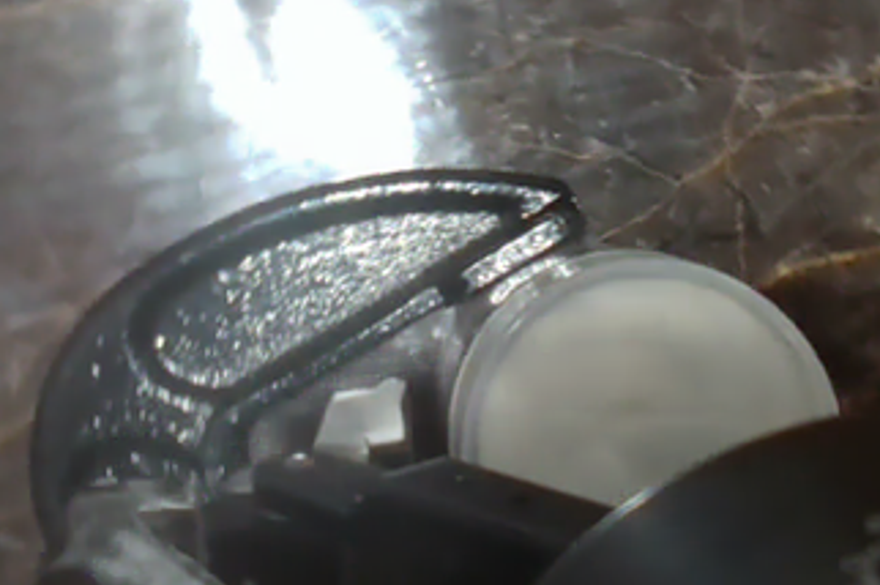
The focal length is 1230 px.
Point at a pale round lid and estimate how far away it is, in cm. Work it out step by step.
Location: (640, 367)
Opposite edges: (453, 440), (774, 308)
Span in pixels = sqrt((774 - 453)^2 + (440 - 308)^2) = 347 px
Physical span: about 6.1 cm
Distance = focal length * physical span / span in pixels = 1230 * 6.1 / 347 = 21.6 cm
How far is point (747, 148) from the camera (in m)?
0.30
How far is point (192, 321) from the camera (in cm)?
27.5
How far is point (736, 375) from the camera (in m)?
0.22
